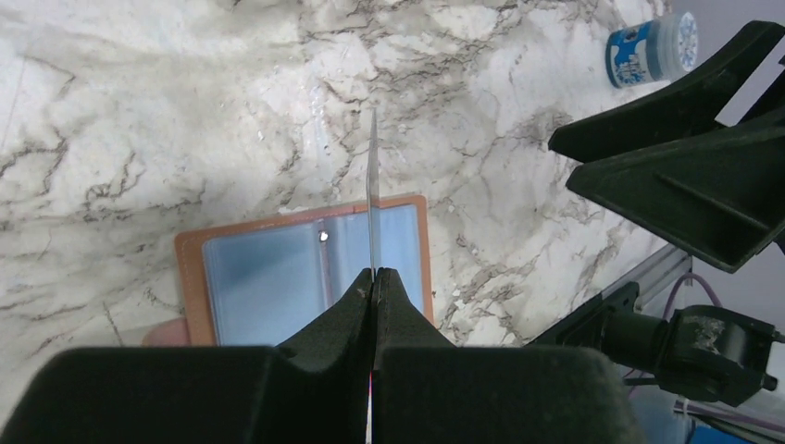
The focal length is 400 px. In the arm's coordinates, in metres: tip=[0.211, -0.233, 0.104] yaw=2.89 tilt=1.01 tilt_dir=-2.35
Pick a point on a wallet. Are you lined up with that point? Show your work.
Wallet: at (268, 268)
Going straight down, the gripper lands at: (280, 255)
Offset right in the image ~ -0.007 m
Offset up in the image ~ -0.007 m
Image right, in the arm's axes = (cos(yaw), sin(yaw)) = (cos(2.89), sin(2.89)) = (-0.969, 0.249)
Image up, in the arm's axes = (-sin(yaw), cos(yaw)) = (-0.249, -0.969)
Move = offset right * image right + offset up * image up = -0.007 * (-0.969, 0.249) + (-0.007) * (-0.249, -0.969) = (0.009, 0.005) m
New position = tip + move = (0.211, -0.233) + (0.009, 0.005) = (0.220, -0.228) m
Length of the move = sqrt(0.009**2 + 0.005**2) = 0.010 m
Lined up (within 0.02 m)? 0.010 < 0.02, so yes
